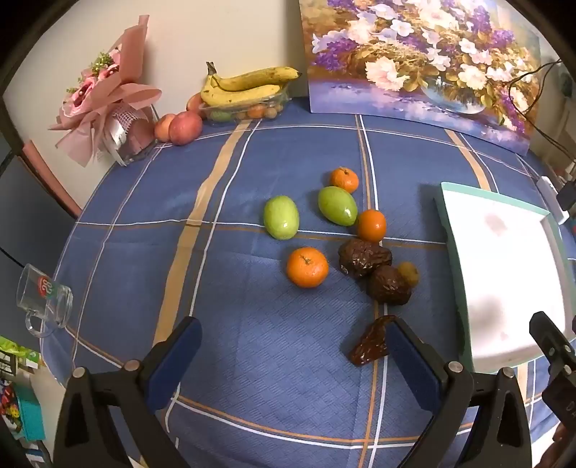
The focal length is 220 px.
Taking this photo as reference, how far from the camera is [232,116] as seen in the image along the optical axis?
392 millimetres

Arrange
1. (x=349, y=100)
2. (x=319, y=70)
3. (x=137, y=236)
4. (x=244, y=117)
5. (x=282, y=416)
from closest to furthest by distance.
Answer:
(x=282, y=416) < (x=137, y=236) < (x=319, y=70) < (x=349, y=100) < (x=244, y=117)

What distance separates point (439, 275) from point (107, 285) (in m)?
0.442

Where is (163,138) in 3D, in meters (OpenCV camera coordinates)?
(-0.293, -0.263, 0.397)

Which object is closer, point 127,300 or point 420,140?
point 127,300

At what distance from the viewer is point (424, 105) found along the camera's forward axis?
310mm

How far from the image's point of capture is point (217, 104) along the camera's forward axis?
1.156 feet

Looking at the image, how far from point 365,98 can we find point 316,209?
284mm

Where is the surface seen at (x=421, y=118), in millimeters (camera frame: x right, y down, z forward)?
(269, -277, 334)

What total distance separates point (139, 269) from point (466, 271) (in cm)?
41.5

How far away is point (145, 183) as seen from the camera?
0.346 m

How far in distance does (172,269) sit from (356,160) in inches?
11.52

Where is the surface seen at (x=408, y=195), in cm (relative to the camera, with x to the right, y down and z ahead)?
(15.4, -7.6, 25.5)

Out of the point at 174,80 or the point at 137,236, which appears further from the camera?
the point at 174,80

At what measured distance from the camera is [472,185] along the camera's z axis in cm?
24.7

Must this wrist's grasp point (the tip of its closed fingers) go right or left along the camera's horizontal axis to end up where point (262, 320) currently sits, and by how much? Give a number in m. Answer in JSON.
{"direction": "left", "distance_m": 0.027}

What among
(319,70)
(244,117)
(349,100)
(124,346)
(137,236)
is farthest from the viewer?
(244,117)

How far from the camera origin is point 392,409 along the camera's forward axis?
5.82 inches

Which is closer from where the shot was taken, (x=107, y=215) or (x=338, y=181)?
(x=338, y=181)

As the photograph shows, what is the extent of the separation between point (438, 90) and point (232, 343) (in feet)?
1.788

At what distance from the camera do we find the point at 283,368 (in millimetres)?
181

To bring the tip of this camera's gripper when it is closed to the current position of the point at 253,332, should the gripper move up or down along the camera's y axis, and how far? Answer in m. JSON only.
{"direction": "down", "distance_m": 0.041}

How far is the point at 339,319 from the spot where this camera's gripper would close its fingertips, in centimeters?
8.5

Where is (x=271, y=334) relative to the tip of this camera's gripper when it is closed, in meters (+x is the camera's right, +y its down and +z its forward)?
(-0.018, 0.042, 0.067)

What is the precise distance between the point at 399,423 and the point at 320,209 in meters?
0.238

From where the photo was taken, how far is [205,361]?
7.46 inches

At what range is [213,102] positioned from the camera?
0.351 m
